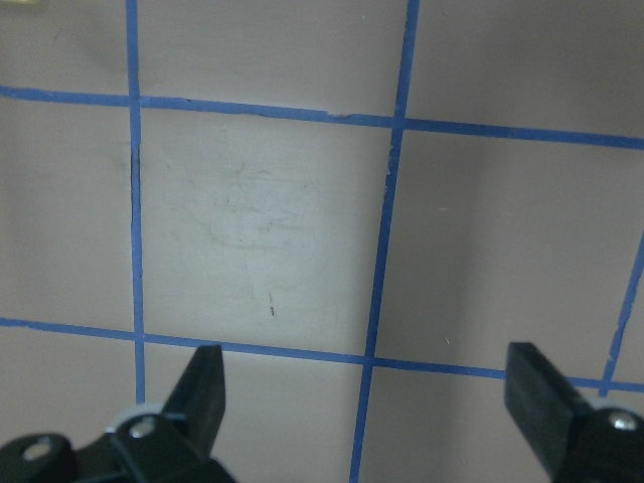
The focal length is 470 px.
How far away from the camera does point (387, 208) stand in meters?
0.437

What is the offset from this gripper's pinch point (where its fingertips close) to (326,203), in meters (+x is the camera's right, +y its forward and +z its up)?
(-0.015, 0.280, 0.072)

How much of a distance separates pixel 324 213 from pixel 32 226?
288 millimetres

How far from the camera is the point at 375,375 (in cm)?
48.4

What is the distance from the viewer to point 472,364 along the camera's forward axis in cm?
47.5

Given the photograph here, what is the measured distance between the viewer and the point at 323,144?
425 millimetres

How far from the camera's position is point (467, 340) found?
1.537ft

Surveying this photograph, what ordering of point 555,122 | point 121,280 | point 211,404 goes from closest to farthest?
point 211,404
point 555,122
point 121,280

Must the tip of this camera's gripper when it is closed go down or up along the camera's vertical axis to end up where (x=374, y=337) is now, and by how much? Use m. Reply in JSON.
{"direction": "down", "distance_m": 0.059}

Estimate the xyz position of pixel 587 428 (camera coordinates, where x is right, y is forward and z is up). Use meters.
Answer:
(0.055, 0.100, -0.040)

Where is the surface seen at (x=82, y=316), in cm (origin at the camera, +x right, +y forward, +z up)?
(-25.6, 48.5, -7.9)

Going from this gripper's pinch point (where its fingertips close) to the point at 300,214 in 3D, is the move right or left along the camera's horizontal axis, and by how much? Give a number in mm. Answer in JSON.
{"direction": "left", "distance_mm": 40}

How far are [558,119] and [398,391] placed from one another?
0.992 feet

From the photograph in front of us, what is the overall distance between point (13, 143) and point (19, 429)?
0.321m

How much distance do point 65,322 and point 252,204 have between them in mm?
238

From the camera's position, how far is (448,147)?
420mm

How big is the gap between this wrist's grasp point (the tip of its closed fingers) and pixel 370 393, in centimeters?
35.4

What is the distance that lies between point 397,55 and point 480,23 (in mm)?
72

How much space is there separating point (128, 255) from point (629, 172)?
0.473 metres

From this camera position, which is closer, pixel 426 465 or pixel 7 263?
pixel 7 263

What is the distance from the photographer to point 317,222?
1.460 feet

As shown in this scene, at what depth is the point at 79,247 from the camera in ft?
1.524

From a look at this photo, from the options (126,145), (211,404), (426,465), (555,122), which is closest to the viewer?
(211,404)

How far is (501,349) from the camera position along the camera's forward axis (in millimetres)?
469

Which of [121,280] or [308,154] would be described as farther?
[121,280]

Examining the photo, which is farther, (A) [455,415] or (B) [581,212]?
(A) [455,415]

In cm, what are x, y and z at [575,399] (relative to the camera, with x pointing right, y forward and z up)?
(5.7, 10.9, -3.7)
